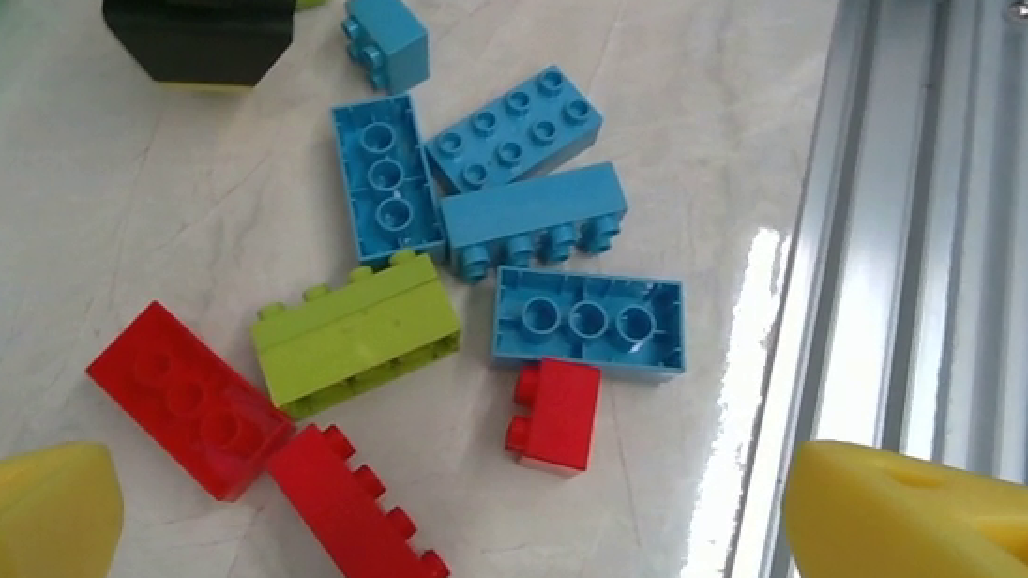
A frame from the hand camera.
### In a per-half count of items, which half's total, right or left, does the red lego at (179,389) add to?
left

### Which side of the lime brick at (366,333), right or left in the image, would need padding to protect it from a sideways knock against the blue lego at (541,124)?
right

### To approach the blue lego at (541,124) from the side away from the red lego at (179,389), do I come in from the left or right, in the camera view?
right

